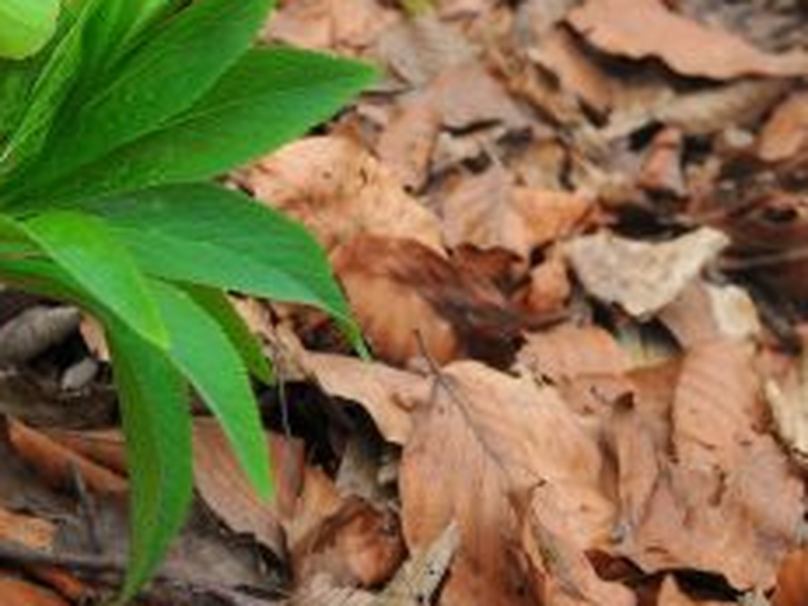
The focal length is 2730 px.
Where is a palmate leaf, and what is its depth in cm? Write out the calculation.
Location: (222, 124)
Edge pixels: (33, 197), (369, 64)
Apparent size = √((369 - 33)² + (197 - 64)²) = 361 px
Actual size ≈ 6.6 cm
Distance from the camera = focal length · actual size / apparent size = 2730 · 6.6 / 361 = 49.9 cm
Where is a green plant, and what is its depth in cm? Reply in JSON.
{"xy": [141, 64], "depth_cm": 49.8}
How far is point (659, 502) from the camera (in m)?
0.606
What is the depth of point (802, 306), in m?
0.696
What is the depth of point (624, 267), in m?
0.682
